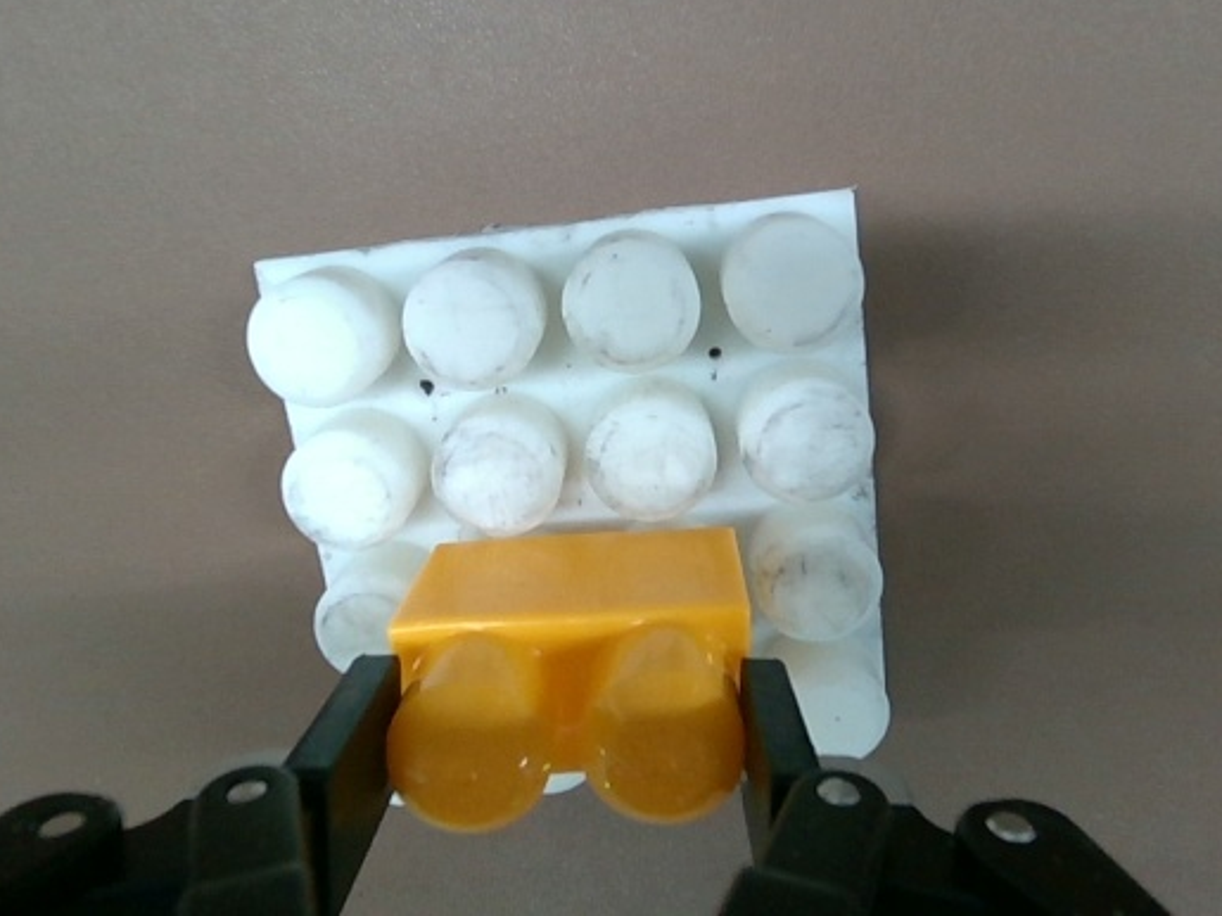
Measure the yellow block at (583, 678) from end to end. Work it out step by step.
Actual span ≈ 5.4 cm
Edges: (405, 687), (737, 672)
Span in pixels = √((737 − 405)² + (687 − 672)²) = 332 px
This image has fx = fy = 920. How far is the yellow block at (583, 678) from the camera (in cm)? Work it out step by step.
Distance from the camera = focal length × actual span / span in pixels = 920 × 5.4 / 332 = 15.0 cm
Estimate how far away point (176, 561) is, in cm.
22.1
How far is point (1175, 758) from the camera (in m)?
0.226
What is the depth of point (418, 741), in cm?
13.9
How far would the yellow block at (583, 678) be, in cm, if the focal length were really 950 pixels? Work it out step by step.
Distance from the camera = focal length × actual span / span in pixels = 950 × 5.4 / 332 = 15.5 cm
